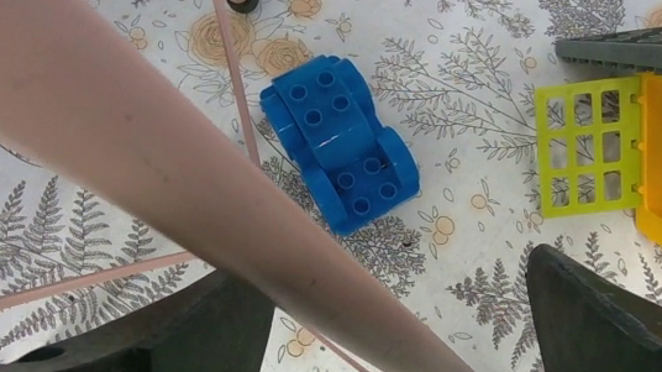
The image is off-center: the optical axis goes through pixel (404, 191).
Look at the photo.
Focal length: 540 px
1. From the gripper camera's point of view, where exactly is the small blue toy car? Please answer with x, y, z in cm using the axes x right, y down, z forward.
(-3.2, -2.5, 27.5)
